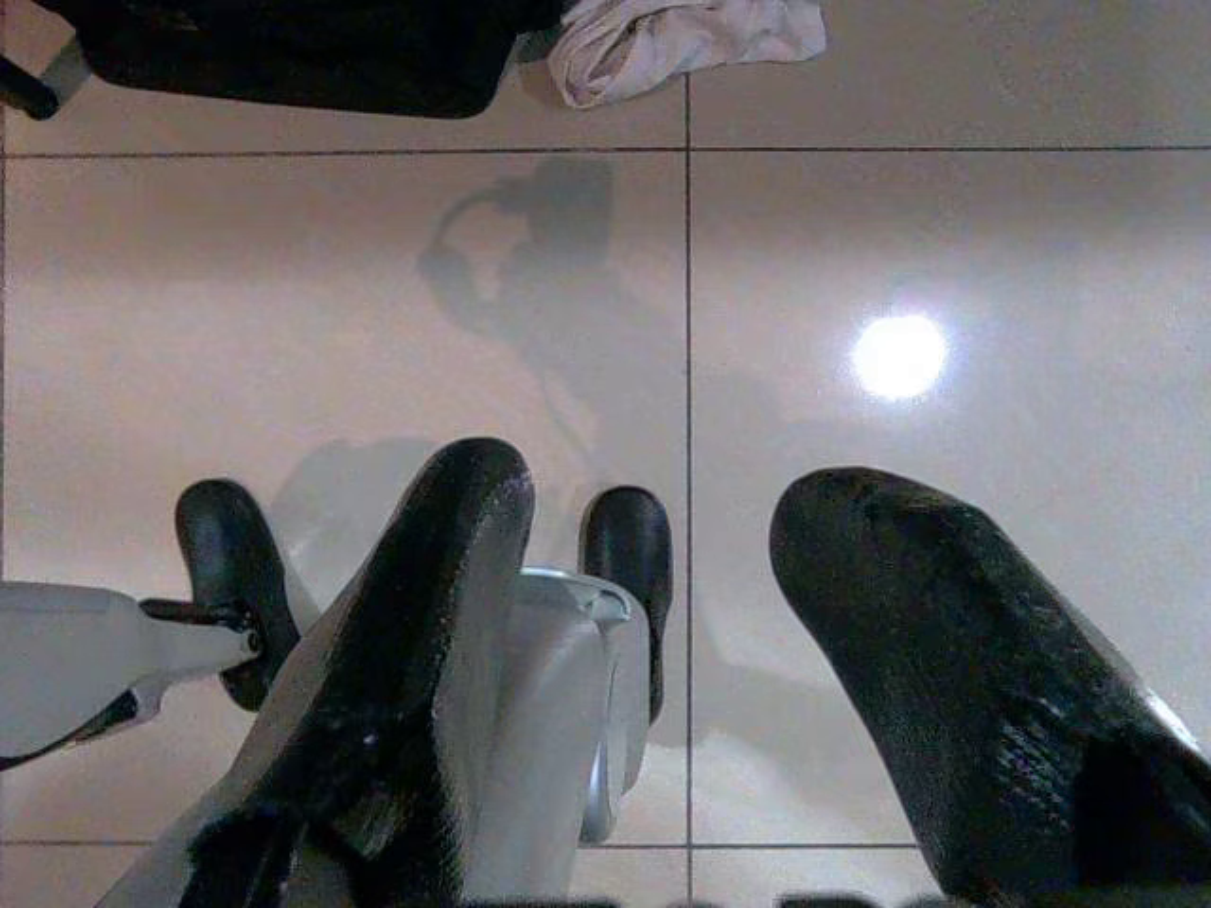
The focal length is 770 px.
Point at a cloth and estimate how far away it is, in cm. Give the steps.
Location: (689, 40)
Opposite edges: (549, 54), (820, 54)
Apparent size = 820 - 549 = 271 px
Real size ≈ 21.6 cm
Distance from the camera = focal length · real size / apparent size = 770 · 21.6 / 271 = 61.4 cm
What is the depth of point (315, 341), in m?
0.630
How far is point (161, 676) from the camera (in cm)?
46.8
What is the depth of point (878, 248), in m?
0.616
